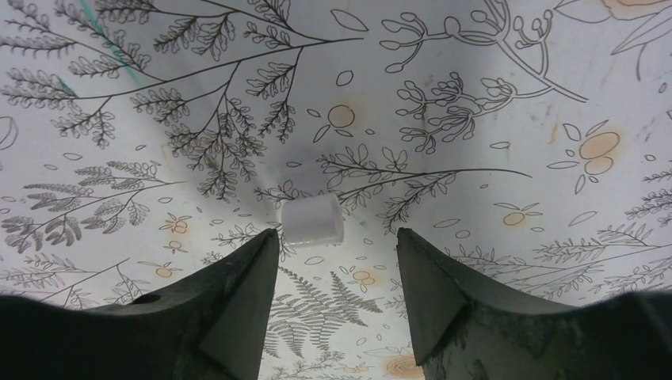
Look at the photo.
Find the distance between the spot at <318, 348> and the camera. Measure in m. Roughly 0.240 metres.
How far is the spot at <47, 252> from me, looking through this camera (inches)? 6.9 inches, roughly.
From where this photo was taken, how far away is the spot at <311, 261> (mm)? About 173 millimetres from the camera.
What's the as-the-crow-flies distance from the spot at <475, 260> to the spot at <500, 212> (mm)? roughly 34 millimetres
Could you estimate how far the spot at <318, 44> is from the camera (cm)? Maybe 10.2 centimetres.
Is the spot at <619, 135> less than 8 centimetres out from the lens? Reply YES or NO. NO
